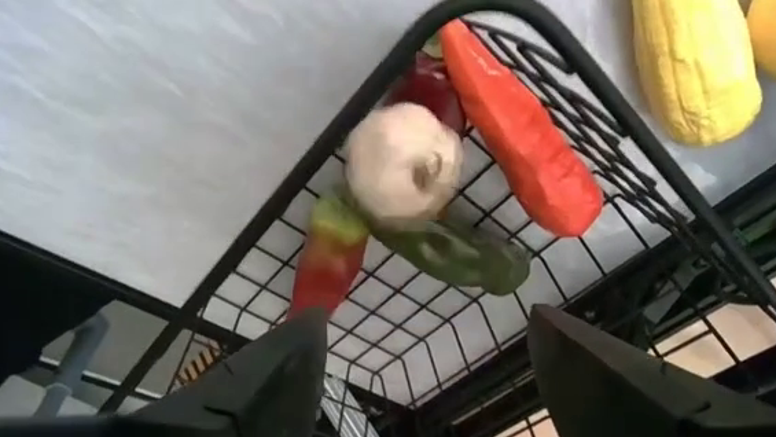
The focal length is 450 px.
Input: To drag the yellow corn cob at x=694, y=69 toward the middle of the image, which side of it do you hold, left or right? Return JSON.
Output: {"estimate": "left"}
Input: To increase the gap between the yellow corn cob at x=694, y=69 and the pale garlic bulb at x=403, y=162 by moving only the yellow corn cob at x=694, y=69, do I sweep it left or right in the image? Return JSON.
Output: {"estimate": "right"}
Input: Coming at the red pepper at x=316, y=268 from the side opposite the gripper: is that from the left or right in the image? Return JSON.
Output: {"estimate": "left"}
